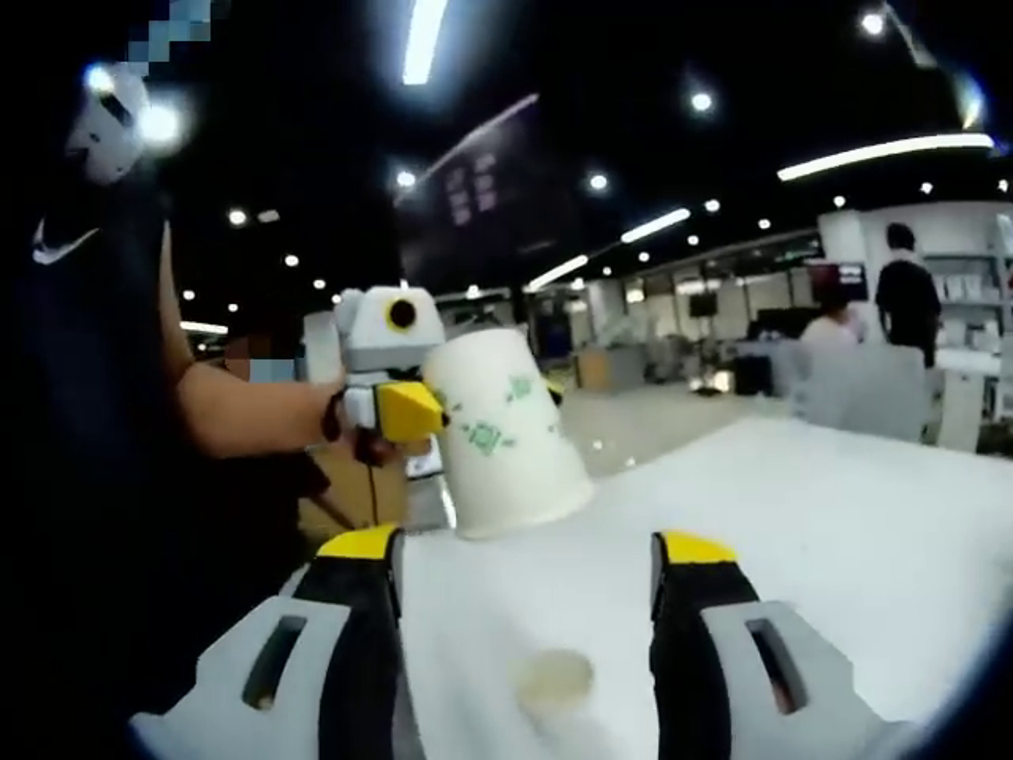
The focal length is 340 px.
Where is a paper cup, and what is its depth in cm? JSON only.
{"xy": [515, 474], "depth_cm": 12.8}
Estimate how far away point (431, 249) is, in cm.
80.9
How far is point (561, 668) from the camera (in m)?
0.203
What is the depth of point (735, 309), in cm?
481.8
